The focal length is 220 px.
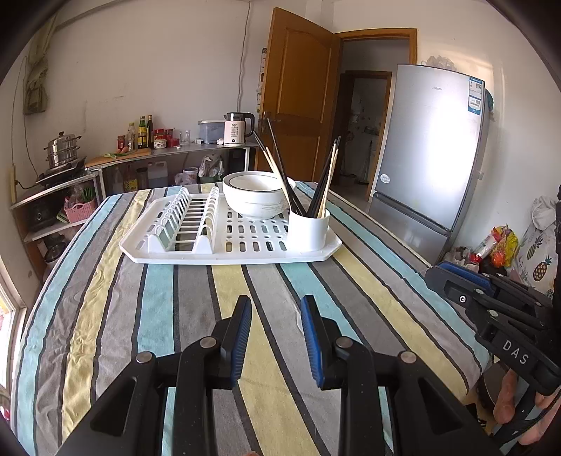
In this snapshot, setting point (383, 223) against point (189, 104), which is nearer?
point (383, 223)

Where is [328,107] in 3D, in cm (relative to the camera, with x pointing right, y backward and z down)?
(47.2, -167.9, -129.3)

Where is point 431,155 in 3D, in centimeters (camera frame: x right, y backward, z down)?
(71.5, -75.5, -41.8)

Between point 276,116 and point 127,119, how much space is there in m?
1.167

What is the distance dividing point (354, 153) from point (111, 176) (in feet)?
12.056

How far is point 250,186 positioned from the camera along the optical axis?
0.477m

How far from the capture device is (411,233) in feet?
3.143

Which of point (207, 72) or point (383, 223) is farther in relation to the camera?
point (207, 72)

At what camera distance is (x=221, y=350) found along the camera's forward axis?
0.242 feet

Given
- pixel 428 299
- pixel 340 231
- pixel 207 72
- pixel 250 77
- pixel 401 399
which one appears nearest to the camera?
pixel 401 399

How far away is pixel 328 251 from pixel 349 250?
0.069m

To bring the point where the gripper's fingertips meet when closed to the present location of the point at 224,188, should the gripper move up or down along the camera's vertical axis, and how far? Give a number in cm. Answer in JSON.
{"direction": "up", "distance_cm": 14.8}

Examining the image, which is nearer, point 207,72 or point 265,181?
point 265,181

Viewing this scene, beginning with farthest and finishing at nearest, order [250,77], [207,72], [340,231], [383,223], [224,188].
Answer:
[250,77] → [207,72] → [383,223] → [340,231] → [224,188]

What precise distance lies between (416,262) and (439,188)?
0.665 metres

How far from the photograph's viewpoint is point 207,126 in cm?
135.2

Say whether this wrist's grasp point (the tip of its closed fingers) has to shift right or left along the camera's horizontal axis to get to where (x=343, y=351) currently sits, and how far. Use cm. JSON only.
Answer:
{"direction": "right", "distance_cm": 2.4}

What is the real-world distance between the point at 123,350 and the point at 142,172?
5.059ft

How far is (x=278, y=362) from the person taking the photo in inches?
7.81

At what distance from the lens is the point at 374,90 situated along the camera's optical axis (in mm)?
2489

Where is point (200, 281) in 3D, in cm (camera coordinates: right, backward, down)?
(-10.9, -28.6, 5.0)

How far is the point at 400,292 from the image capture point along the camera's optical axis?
0.310 meters

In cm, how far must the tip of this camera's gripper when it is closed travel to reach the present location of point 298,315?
13.9

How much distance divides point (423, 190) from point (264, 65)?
1.372m

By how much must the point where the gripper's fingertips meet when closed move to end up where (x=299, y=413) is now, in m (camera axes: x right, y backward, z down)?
(0.020, -0.022, 0.117)

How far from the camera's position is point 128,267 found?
0.936 ft

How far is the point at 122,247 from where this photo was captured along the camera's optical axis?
0.295 metres
